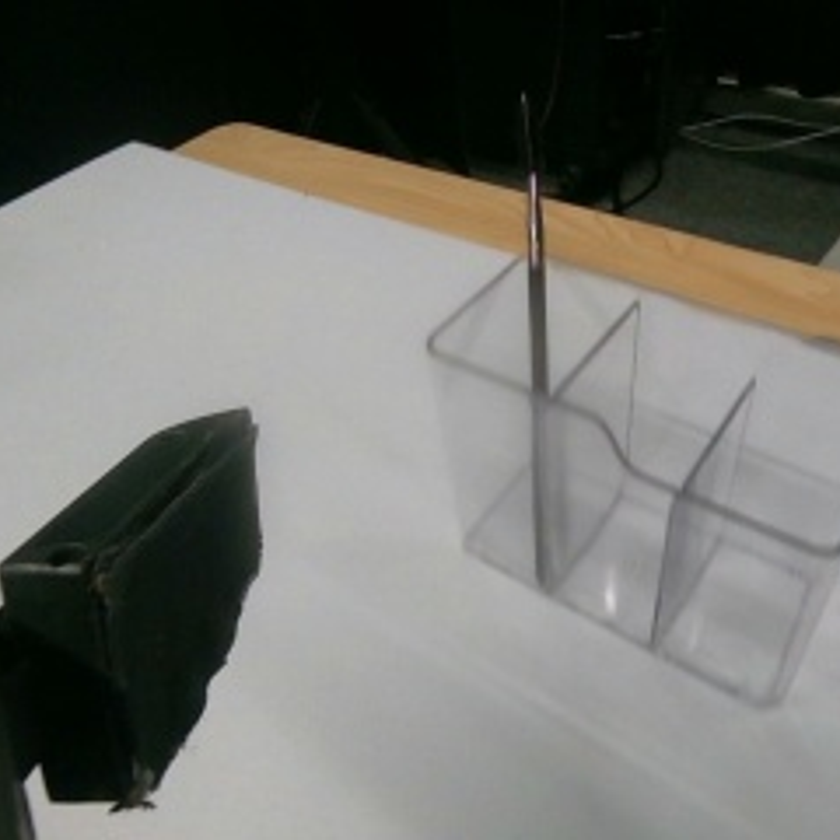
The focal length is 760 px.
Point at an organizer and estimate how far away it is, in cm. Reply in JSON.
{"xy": [708, 463], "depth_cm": 22.2}
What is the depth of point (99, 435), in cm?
36.5
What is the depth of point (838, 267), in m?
1.419
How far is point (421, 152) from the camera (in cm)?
180.9
